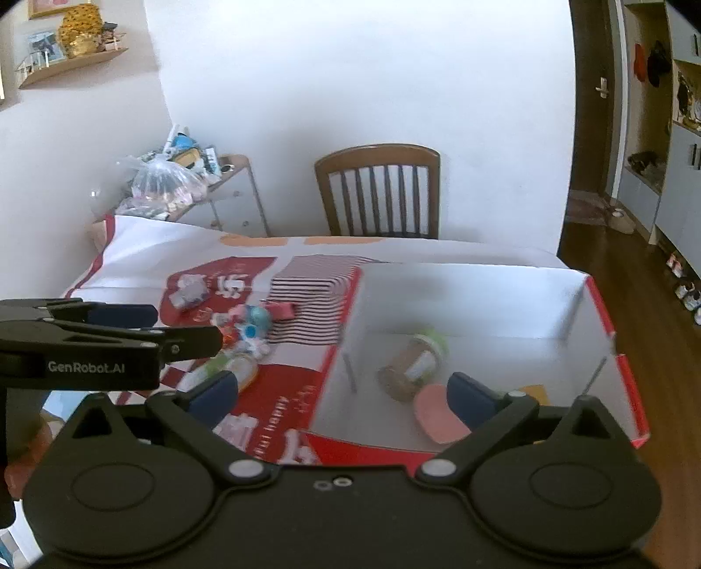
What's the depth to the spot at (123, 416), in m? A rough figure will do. 0.07 m
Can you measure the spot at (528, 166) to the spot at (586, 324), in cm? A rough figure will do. 94 cm
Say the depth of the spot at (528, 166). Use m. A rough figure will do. 0.97 m
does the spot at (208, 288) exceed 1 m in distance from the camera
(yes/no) no
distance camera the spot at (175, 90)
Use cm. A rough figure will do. 104 cm
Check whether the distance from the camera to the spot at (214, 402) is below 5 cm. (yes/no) no
